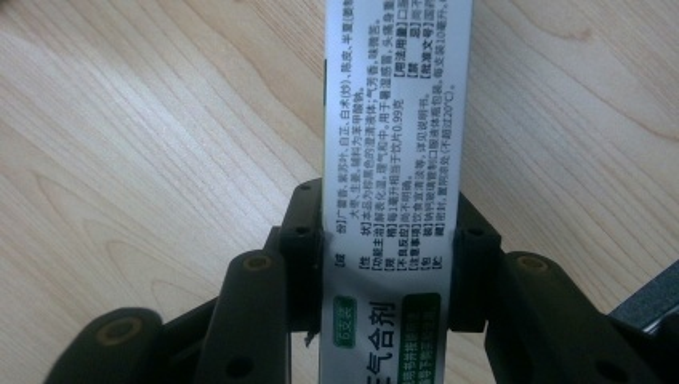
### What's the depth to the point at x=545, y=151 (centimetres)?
15.3

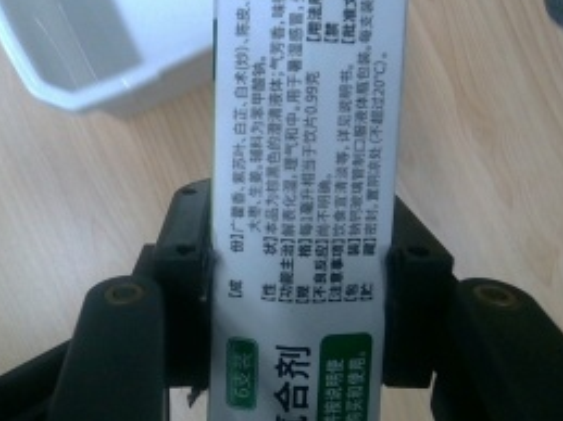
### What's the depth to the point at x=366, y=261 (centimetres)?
8.3

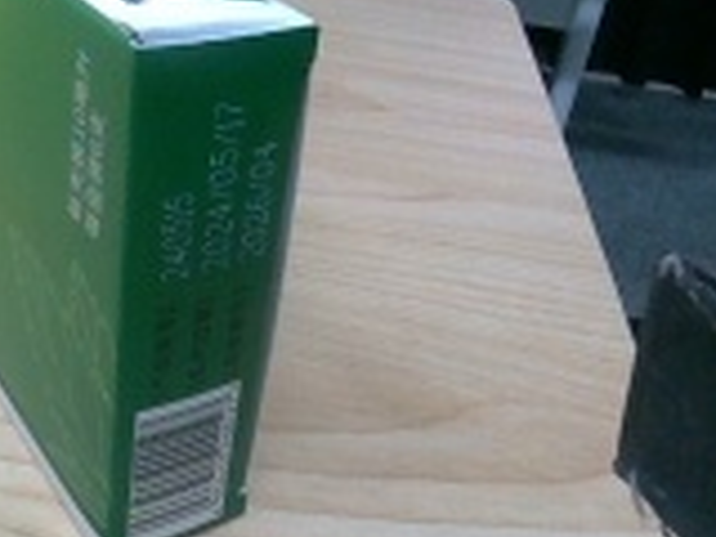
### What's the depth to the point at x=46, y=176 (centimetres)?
13.9

